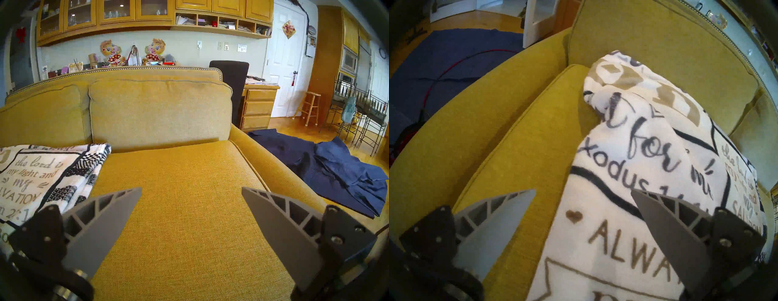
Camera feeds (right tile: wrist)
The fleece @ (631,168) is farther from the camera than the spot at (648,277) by 6.1 cm.
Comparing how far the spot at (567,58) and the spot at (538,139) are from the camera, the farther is the spot at (567,58).
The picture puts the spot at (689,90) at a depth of 36.9 cm.
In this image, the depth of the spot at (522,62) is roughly 34.7 cm.
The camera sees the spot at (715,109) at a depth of 38.4 cm.
